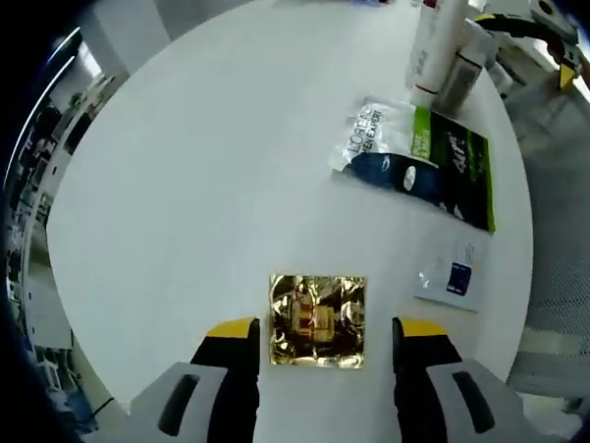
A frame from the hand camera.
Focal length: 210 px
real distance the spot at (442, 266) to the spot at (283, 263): 117 millimetres
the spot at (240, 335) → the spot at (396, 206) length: 134 millimetres
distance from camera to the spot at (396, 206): 143 millimetres
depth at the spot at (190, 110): 228 millimetres
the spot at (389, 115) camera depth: 173 millimetres
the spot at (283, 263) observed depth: 142 millimetres
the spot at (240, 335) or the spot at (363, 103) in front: The spot at (240, 335)
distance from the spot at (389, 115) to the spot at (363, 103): 30 millimetres
